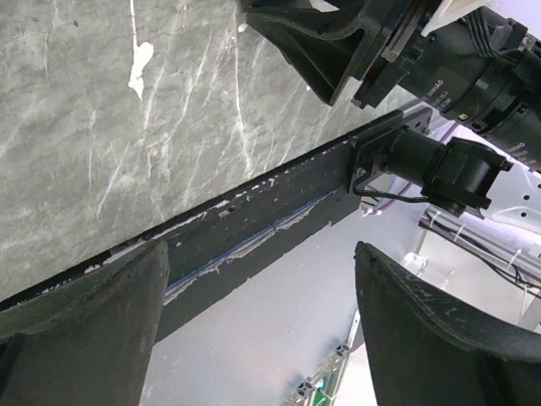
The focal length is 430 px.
* **depth diff the spot at pixel x=20, y=281 - the spot at pixel x=362, y=52 (inches):** 2.3
* **depth diff the spot at pixel x=284, y=400 - the spot at pixel x=277, y=202 (inches):** 12.9
* **depth diff the spot at pixel x=430, y=154 - the spot at pixel x=430, y=355 (inches):** 17.9
* **the spot at pixel x=246, y=176 z-depth (inches):** 15.1
* **distance the spot at pixel x=430, y=355 to the spot at pixel x=430, y=154 (inches):** 19.4
